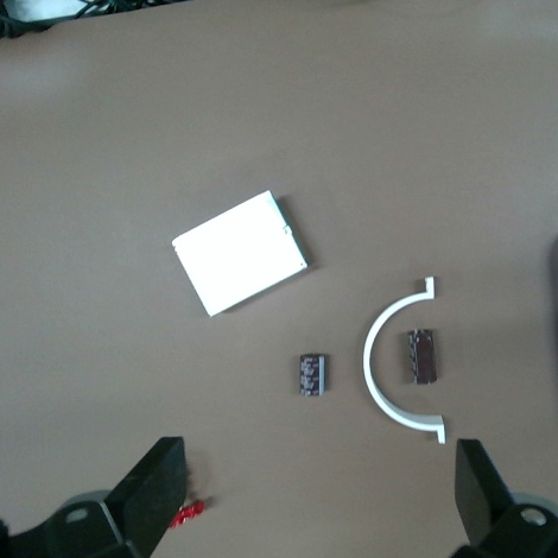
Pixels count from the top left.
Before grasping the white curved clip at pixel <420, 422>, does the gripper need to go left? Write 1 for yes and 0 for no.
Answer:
0
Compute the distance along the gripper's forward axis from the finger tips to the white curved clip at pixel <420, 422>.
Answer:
approximately 15.0 inches
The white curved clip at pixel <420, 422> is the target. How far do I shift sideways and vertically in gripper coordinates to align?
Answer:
3.8 inches right, then 5.1 inches down
